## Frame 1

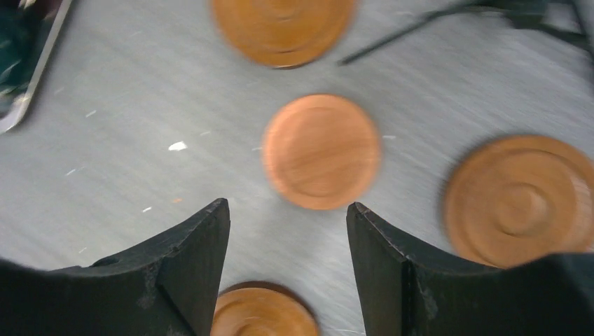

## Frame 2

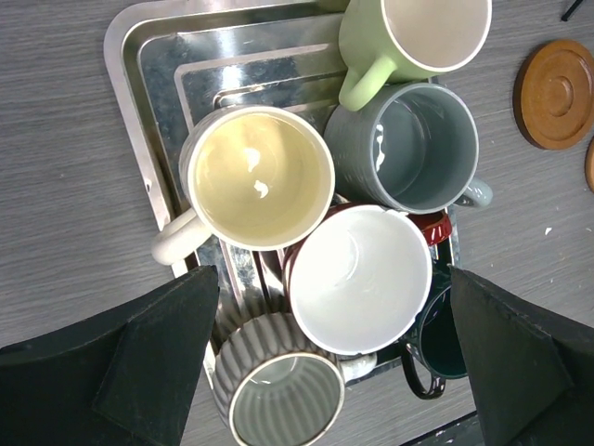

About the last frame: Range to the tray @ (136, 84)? 28.7 cm
